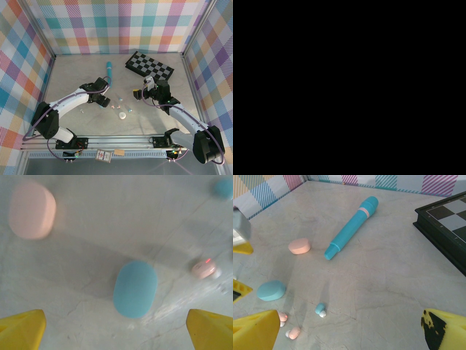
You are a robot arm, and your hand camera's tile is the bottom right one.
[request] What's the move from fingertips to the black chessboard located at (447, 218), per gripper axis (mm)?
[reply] right 208 millimeters, up 24 millimeters, forward 242 millimeters
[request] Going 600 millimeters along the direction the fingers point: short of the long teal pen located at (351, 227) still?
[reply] no
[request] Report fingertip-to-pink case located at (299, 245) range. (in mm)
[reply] 326 millimeters
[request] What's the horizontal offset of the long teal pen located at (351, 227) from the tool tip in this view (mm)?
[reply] right 7 millimeters
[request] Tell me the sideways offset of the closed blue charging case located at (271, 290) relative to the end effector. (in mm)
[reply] left 169 millimeters
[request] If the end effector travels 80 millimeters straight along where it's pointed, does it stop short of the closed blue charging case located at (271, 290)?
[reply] yes
